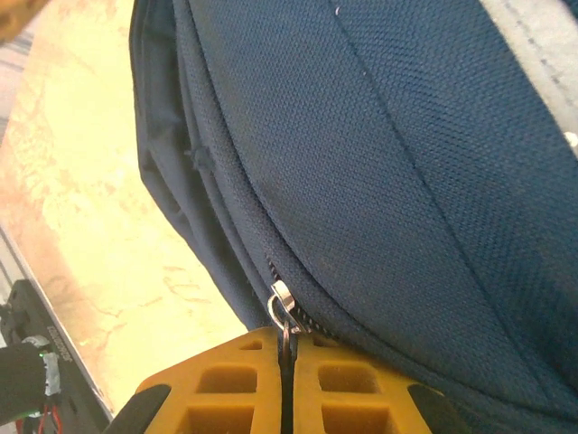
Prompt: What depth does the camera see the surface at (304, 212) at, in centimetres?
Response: ~8.6 cm

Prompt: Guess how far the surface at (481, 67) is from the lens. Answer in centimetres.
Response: ~7.2 cm

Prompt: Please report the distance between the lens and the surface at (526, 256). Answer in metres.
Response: ~0.071 m

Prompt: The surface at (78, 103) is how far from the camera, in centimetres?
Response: ~33.6 cm

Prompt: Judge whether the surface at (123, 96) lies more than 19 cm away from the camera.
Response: yes

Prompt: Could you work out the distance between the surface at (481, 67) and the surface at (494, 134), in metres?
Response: ~0.014 m

